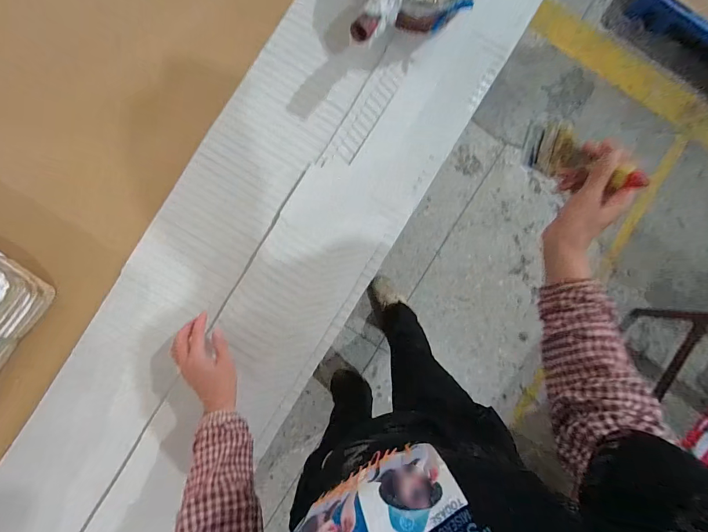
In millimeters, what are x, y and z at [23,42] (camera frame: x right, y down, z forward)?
(-561, -379, 574)

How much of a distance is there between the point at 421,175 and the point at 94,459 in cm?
73.2

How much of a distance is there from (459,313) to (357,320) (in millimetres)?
416

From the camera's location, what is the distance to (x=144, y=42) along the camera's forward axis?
1.971 ft

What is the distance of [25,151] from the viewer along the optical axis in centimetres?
59.4

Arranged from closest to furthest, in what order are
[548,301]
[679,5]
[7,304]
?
[548,301] → [7,304] → [679,5]

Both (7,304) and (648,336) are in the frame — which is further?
(648,336)

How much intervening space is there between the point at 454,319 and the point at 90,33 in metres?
1.311

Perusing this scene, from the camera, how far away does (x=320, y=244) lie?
57.9 centimetres

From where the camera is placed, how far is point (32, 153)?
0.595 m

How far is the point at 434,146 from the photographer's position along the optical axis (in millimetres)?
591

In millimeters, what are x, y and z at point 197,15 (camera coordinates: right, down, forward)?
(-296, -471, 637)

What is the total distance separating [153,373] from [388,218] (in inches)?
19.16

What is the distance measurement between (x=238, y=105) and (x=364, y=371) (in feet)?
3.407

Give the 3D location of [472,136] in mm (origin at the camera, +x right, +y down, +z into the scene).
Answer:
(477, -519, 1359)

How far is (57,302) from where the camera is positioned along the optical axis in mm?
608

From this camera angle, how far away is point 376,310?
4.325 ft

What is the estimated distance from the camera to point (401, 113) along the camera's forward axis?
0.594 m

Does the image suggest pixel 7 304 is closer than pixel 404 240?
Yes

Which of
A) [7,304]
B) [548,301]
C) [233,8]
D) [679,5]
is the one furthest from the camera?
[679,5]

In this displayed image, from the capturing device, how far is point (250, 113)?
58.4 cm

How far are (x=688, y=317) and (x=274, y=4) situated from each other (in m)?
1.603

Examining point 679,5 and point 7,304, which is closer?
point 7,304
